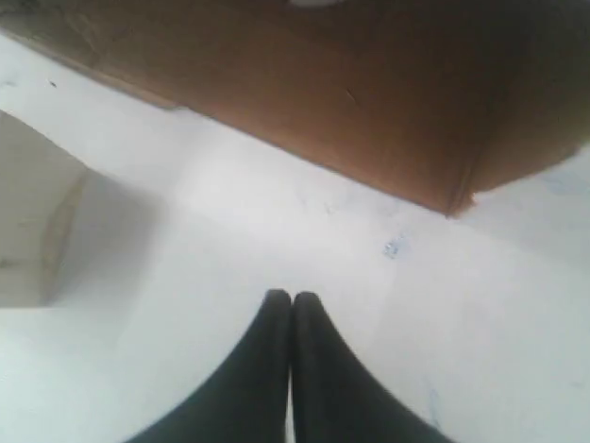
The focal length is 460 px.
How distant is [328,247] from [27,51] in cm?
15.6

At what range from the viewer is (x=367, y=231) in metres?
0.187

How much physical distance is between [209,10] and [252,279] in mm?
119

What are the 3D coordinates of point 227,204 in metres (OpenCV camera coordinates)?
(-0.027, -0.007, 0.189)

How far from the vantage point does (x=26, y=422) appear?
0.173 meters

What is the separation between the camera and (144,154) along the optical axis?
193 millimetres

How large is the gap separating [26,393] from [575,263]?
0.215m

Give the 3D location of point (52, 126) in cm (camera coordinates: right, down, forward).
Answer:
(-10.2, -4.0, 19.5)

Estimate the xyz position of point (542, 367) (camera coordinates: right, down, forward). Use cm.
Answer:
(9.3, 5.5, 18.0)

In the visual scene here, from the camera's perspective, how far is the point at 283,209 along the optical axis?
189 millimetres

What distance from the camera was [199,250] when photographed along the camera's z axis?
0.185 meters

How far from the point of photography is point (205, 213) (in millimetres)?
188

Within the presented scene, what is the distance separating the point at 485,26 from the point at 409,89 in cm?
4.6

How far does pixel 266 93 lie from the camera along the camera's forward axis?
0.196 metres

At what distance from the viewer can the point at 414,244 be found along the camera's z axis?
0.187 meters

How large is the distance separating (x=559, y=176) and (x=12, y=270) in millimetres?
208

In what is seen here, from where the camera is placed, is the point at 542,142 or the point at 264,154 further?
the point at 264,154

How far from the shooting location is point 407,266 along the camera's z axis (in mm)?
185

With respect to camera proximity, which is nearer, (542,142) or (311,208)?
(542,142)

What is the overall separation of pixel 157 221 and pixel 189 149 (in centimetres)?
3.3
